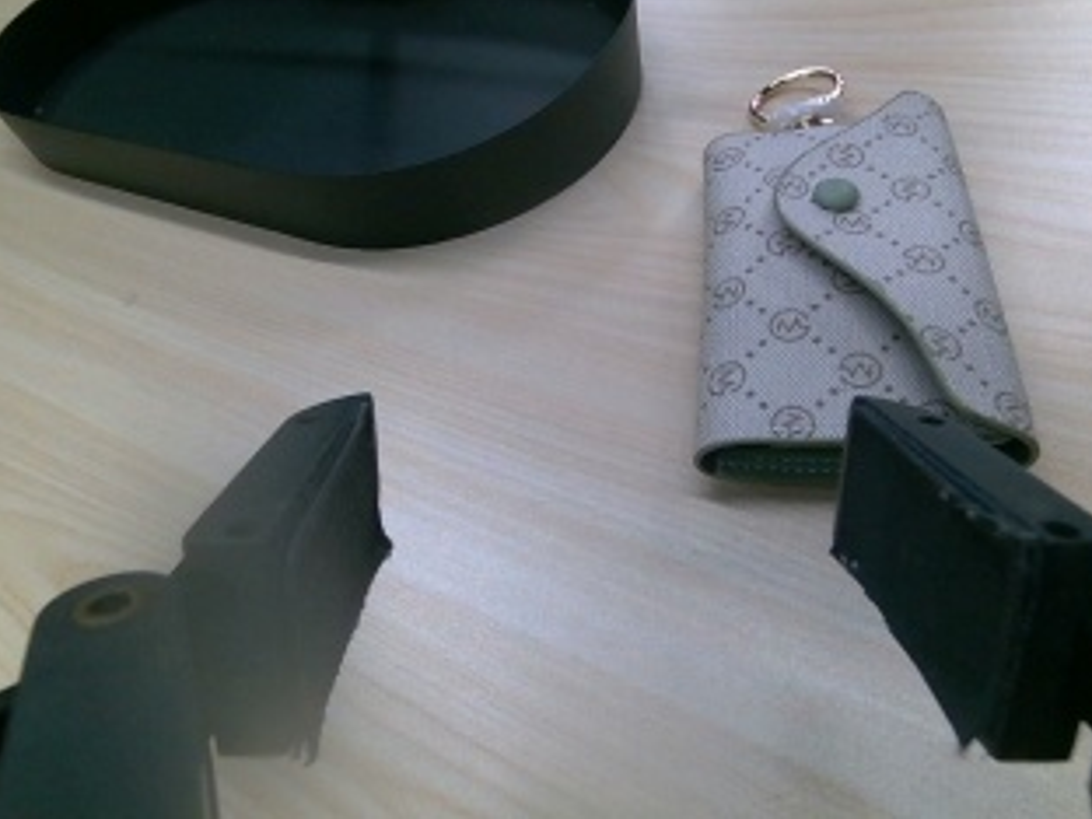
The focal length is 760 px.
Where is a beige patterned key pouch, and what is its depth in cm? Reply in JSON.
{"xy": [855, 302], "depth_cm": 16.3}
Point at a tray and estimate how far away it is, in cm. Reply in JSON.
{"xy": [358, 113], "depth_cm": 28.8}
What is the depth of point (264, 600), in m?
0.068
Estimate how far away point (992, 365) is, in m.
0.146
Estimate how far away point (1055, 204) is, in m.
0.197
